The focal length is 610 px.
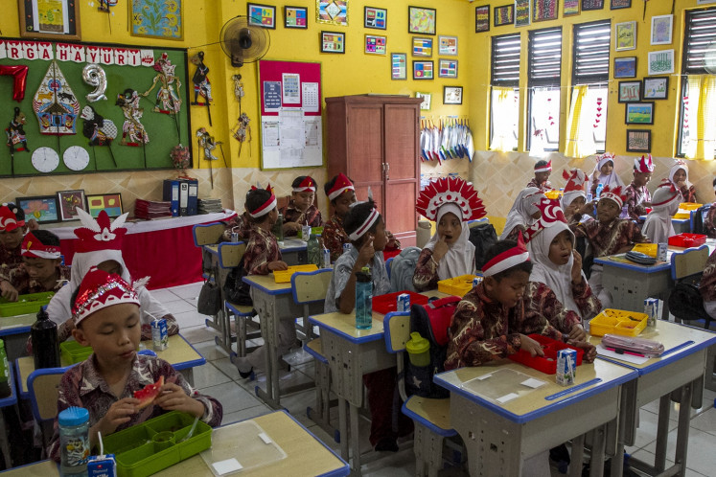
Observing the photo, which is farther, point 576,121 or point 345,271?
point 576,121

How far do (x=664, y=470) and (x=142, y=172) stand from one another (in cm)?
641

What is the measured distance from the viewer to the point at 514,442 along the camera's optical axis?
228cm

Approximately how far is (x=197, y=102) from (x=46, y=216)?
230cm

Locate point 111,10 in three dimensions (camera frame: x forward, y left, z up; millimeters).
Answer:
(7059, 2874, 2667)

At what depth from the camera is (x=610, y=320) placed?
9.96ft

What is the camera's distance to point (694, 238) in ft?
17.3

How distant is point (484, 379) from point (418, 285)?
147 cm

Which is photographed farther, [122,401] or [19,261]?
[19,261]

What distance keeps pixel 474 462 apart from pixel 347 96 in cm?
661

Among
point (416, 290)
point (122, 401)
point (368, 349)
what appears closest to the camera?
point (122, 401)

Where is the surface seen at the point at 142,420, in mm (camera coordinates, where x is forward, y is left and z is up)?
(2000, 713, -604)

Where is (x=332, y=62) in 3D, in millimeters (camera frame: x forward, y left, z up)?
(8820, 377, 2564)

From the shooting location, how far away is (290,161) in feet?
28.1

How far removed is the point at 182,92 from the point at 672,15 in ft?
20.8

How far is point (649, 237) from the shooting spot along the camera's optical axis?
19.4ft

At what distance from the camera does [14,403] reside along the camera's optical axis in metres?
2.47

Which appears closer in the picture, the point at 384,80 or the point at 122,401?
the point at 122,401

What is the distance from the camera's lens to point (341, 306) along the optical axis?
3420 mm

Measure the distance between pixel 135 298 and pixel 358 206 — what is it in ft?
5.66

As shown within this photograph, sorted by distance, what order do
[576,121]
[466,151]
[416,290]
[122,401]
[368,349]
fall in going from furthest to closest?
[466,151] → [576,121] → [416,290] → [368,349] → [122,401]

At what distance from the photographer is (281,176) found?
850 centimetres

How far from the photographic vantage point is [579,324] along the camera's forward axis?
299cm
